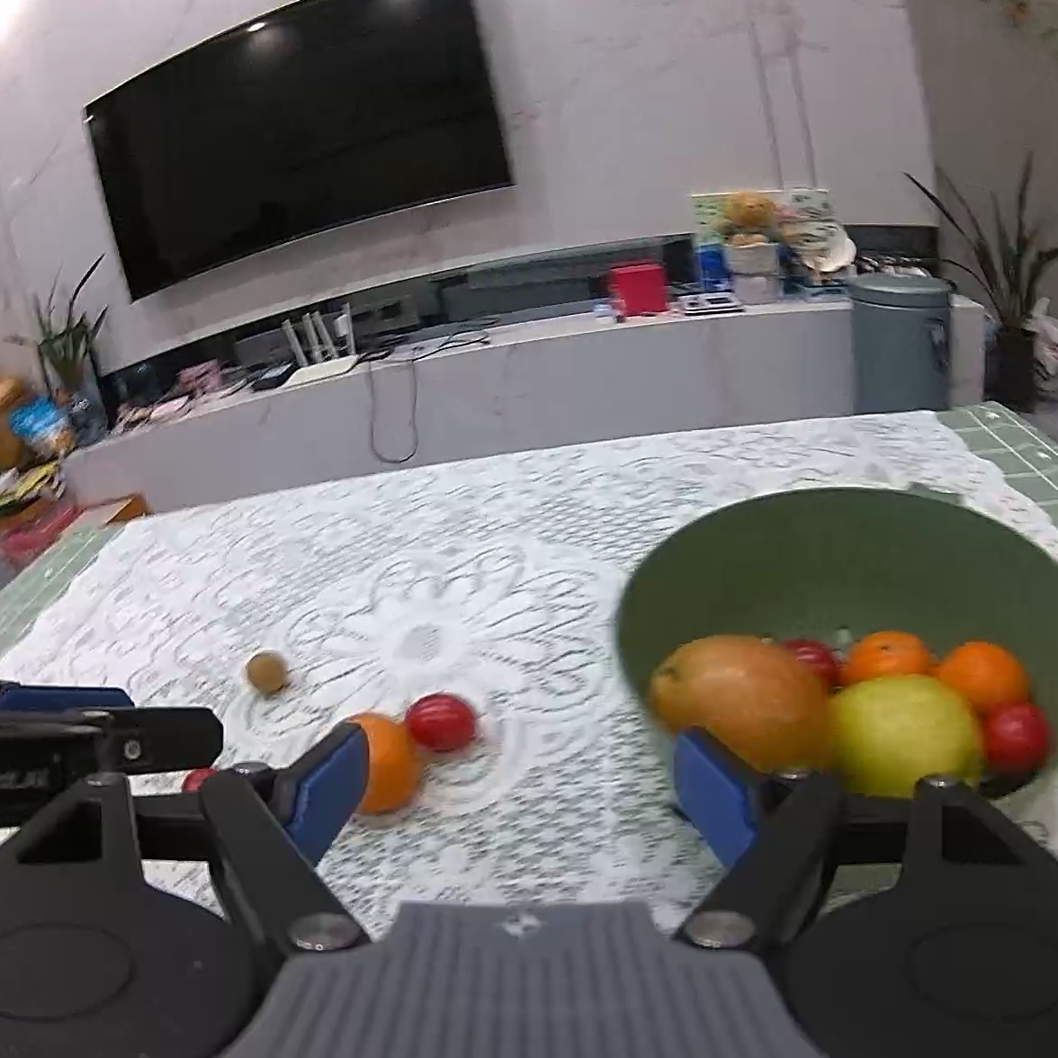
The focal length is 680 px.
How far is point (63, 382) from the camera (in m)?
1.847
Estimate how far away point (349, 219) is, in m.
1.589
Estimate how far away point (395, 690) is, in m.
0.373
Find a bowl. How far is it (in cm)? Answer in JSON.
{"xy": [830, 566], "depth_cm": 31.5}
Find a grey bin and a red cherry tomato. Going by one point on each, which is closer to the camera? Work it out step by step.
Grey bin: at (901, 314), depth ≈ 122.1 cm
Red cherry tomato: at (441, 720), depth ≈ 31.4 cm
Comparison: 31.4 < 122.1
Closer: red cherry tomato
